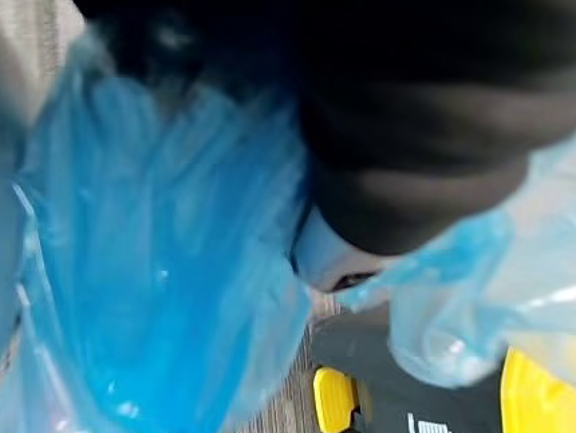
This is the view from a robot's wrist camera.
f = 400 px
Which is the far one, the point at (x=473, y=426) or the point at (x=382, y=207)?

the point at (x=473, y=426)

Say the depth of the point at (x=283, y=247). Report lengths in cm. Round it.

~10 cm

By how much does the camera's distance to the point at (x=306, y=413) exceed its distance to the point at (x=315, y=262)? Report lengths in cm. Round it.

~66 cm

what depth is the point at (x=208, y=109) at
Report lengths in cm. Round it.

~8 cm

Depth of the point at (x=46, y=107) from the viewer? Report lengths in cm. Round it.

~7 cm

